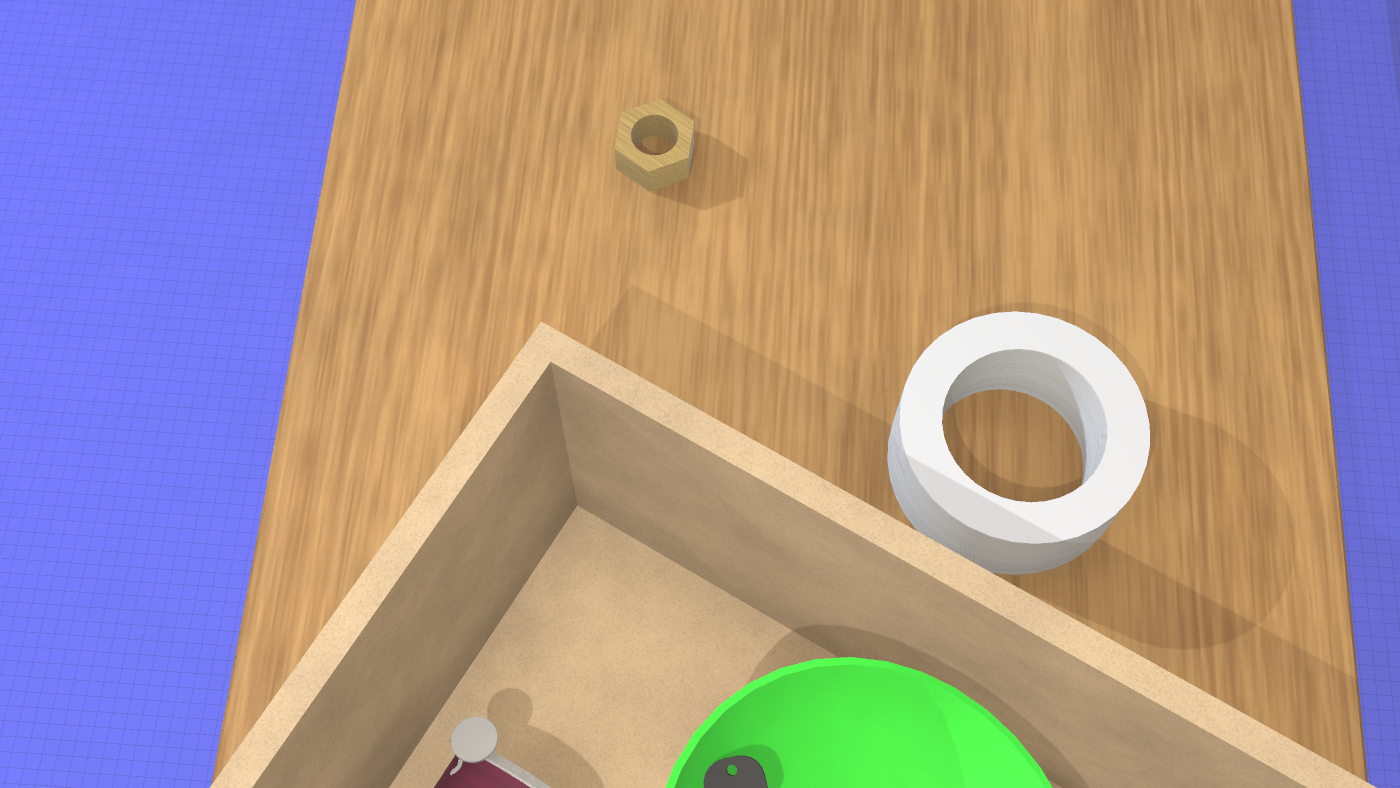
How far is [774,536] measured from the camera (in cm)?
63.7

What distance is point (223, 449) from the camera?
5.451 ft

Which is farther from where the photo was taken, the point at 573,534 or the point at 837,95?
the point at 837,95

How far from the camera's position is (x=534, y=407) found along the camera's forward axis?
0.619 metres

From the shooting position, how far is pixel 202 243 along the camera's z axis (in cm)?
175.7

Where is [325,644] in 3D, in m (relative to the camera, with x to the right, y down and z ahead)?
(-0.133, 0.089, 0.564)

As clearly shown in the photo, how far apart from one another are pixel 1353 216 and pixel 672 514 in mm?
1347

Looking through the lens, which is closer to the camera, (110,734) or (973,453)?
(973,453)

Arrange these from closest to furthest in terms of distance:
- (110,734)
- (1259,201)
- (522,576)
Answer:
(522,576)
(1259,201)
(110,734)

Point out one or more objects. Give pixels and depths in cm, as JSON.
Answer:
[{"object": "nut", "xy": [648, 126], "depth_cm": 83.7}]

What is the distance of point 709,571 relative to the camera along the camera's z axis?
0.732m

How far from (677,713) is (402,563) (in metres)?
0.195

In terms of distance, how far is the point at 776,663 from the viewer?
2.404ft

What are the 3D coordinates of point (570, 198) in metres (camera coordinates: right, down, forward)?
(-0.068, -0.102, 0.832)

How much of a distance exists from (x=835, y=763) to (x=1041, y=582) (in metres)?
0.170

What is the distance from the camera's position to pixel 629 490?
694 mm

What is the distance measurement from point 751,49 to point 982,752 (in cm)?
41.7

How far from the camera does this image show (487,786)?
646 millimetres
